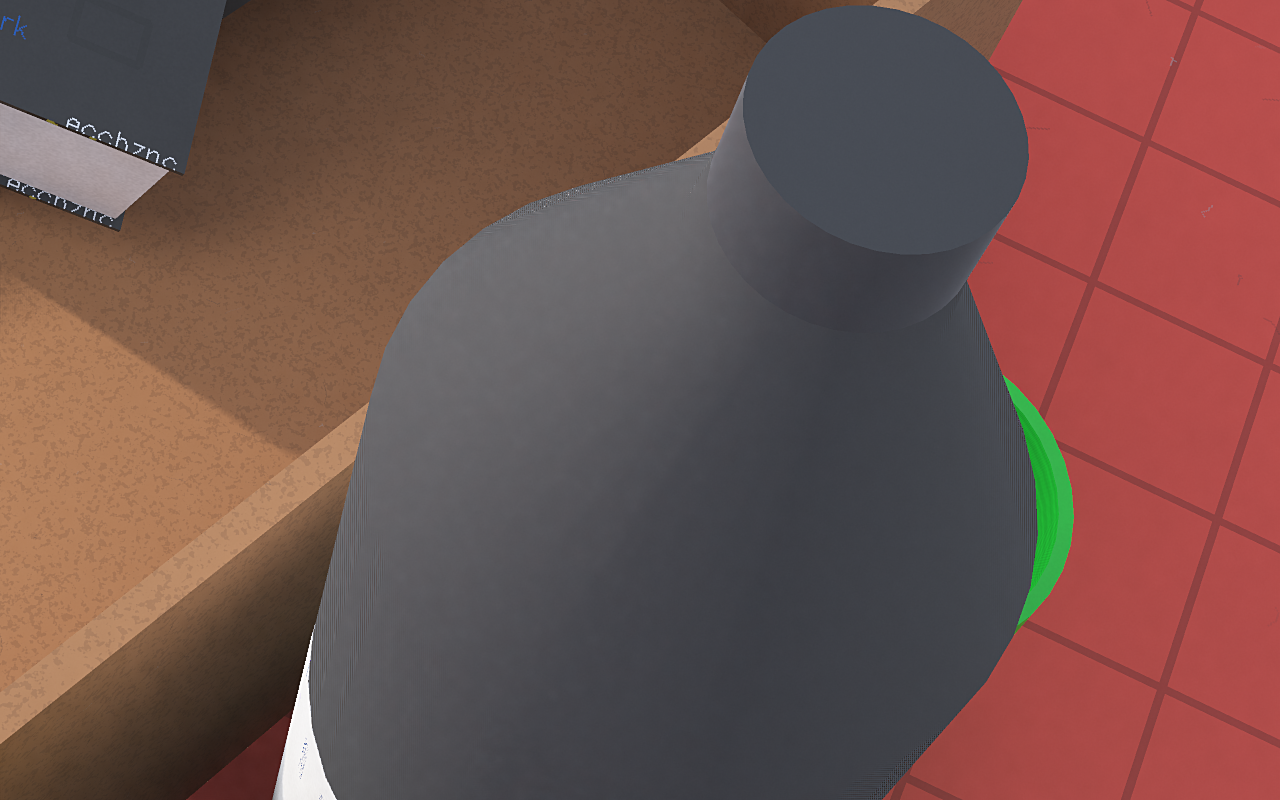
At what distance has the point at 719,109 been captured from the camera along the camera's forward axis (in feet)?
2.082

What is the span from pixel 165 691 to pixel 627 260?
0.204 metres

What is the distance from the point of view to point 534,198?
0.611 metres

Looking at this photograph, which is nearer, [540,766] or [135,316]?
[540,766]

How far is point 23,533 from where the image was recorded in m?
0.544

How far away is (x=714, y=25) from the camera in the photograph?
64.7cm

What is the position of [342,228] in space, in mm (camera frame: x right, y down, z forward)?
(-70, -40, 596)

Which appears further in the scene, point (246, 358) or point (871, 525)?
point (246, 358)

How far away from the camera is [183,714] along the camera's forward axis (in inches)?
18.71

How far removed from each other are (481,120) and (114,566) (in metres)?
0.148

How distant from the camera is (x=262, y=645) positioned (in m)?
0.482

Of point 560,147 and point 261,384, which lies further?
point 560,147

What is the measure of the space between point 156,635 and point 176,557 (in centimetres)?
1.4

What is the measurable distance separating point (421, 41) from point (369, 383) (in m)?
0.098

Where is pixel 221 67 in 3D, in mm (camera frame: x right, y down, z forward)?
(-101, -80, 610)

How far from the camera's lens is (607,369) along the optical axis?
0.280 m

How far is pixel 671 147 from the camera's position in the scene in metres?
0.626
